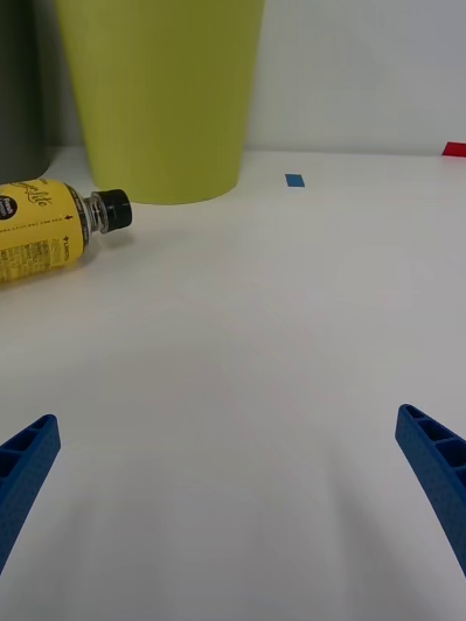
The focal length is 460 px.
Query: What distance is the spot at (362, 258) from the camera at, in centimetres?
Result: 37.3
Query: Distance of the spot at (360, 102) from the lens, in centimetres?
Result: 56.2
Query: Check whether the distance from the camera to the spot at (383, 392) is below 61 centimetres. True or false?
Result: True.
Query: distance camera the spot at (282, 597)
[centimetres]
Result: 17.1
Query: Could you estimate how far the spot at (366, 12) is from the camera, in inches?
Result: 19.6
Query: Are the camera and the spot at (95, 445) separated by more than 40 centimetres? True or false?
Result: False.
